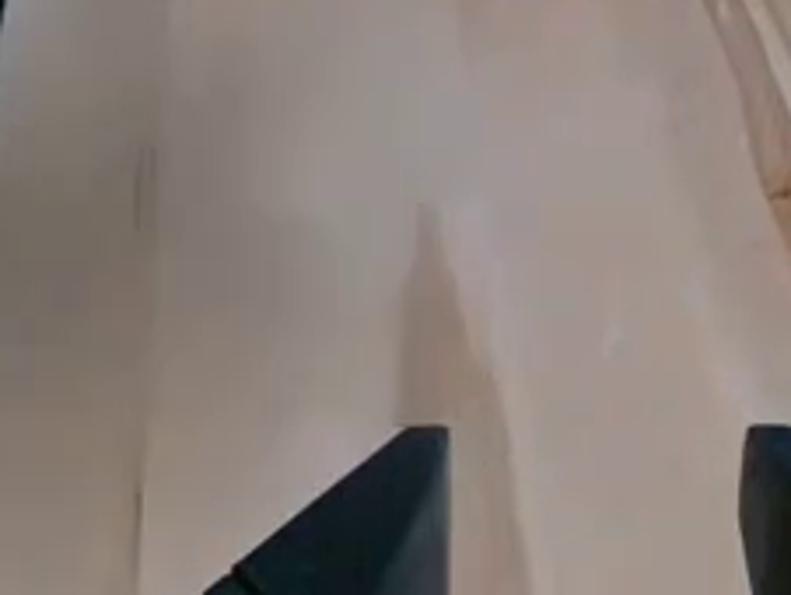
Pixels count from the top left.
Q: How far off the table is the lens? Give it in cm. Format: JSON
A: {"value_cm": 22.7}
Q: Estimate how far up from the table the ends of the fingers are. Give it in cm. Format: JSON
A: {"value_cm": 12.9}
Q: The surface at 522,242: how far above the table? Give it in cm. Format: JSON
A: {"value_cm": 0.0}
